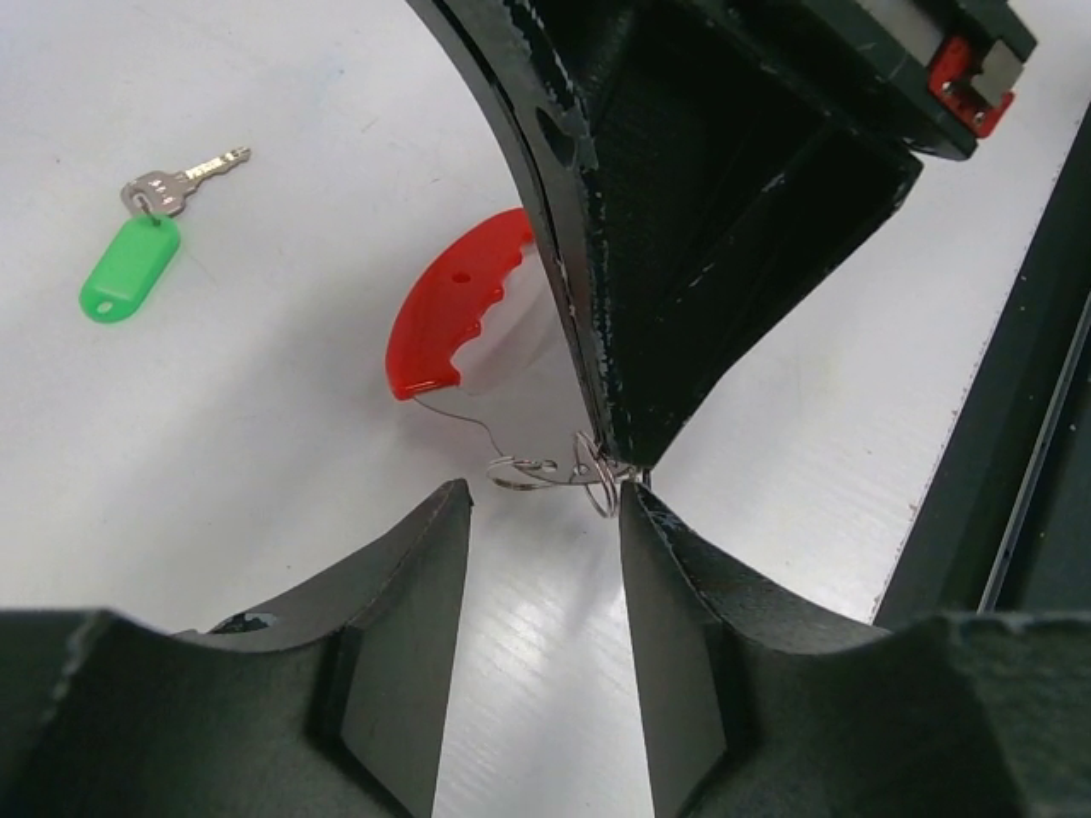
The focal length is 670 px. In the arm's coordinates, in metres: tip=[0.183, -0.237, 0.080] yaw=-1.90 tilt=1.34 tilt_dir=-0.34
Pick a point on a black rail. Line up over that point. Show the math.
Black rail: pixel (1023, 512)
Spot straight below the gripper: (533, 572)
Gap right in the image ≈ 0.176 m
Gap up in the image ≈ 0.024 m
Image right, in the arm's axes = (cos(yaw), sin(yaw)) = (cos(-1.90), sin(-1.90)) = (-0.323, -0.946)
Image up, in the arm's axes = (-sin(yaw), cos(yaw)) = (0.946, -0.323)
Move = gap right · image right + gap up · image up = 0.176 · (-0.323, -0.946) + 0.024 · (0.946, -0.323) = (-0.034, -0.174) m
Goal = tip + move = (0.183, -0.237) + (-0.034, -0.174) = (0.149, -0.411) m
Length of the move = √((-0.034)² + (-0.174)²) = 0.177 m
Lined up before the move (within 0.02 m)? 0.177 ≥ 0.02, so no
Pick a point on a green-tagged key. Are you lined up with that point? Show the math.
Green-tagged key: pixel (130, 270)
Spot straight below the gripper: (533, 572)
Gap right in the image ≈ -0.152 m
Gap up in the image ≈ 0.109 m
Image right, in the arm's axes = (cos(yaw), sin(yaw)) = (cos(-1.90), sin(-1.90)) = (-0.323, -0.946)
Image up, in the arm's axes = (-sin(yaw), cos(yaw)) = (0.946, -0.323)
Move = gap right · image right + gap up · image up = -0.152 · (-0.323, -0.946) + 0.109 · (0.946, -0.323) = (0.152, 0.109) m
Goal = tip + move = (0.183, -0.237) + (0.152, 0.109) = (0.335, -0.128) m
Length of the move = √(0.152² + 0.109²) = 0.187 m
Lined up (within 0.02 m)? 0.187 ≥ 0.02, so no
